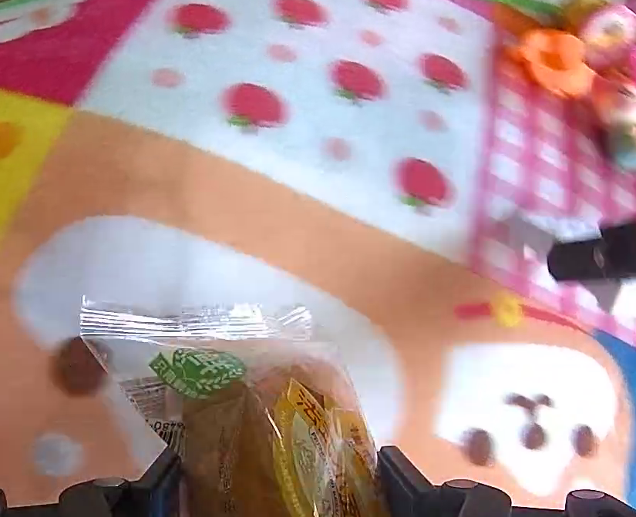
| the surface at x=412, y=300 camera range | 250 millimetres |
| the surface at x=347, y=206 range from camera | 261 millimetres |
| real distance the surface at x=412, y=300 to the surface at x=217, y=186 | 98 millimetres |
| the surface at x=217, y=186 distance from viewpoint | 240 millimetres |
